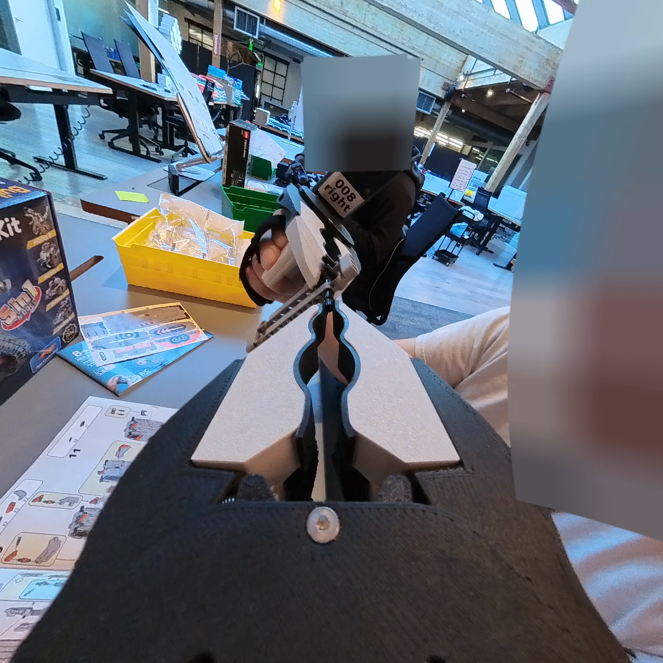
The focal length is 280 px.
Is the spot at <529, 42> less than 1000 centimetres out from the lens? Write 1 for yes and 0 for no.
1
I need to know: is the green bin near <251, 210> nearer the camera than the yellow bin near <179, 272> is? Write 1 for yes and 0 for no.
0
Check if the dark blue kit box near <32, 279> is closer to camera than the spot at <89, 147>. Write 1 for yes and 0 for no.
1
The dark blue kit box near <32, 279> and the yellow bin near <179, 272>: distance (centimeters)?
25.1
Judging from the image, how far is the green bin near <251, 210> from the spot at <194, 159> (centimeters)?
65.3
